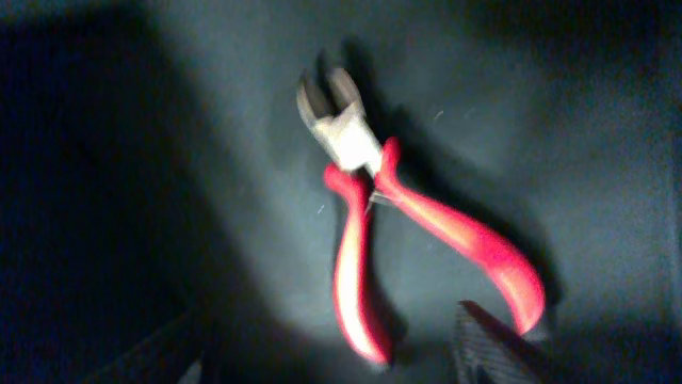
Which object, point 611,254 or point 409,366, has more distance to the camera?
Looks like point 409,366.

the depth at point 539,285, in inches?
Estimated at 4.5 inches.

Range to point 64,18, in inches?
Roughly 4.4 inches from the viewpoint.

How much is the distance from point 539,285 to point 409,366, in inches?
Roughly 2.4 inches in a straight line.

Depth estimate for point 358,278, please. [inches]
The depth is 4.8 inches.

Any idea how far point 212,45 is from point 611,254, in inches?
approx 5.5 inches

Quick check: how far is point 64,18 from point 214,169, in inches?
Approximately 2.6 inches.

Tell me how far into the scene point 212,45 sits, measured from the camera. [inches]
Point 212,45 sits about 4.2 inches away.

